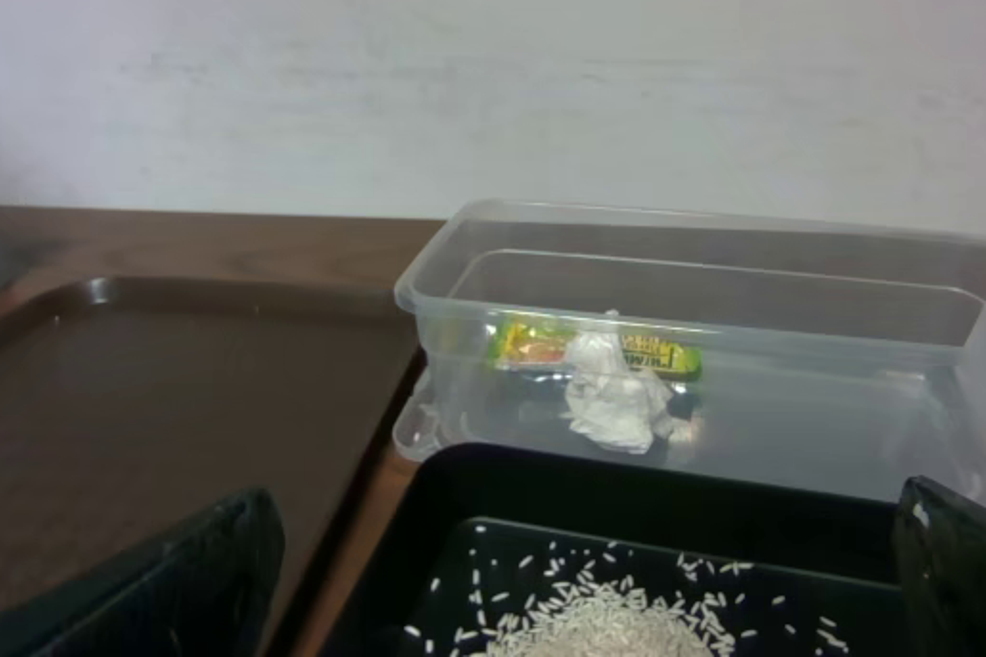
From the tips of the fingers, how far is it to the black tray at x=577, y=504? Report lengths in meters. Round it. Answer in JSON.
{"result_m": 0.20}
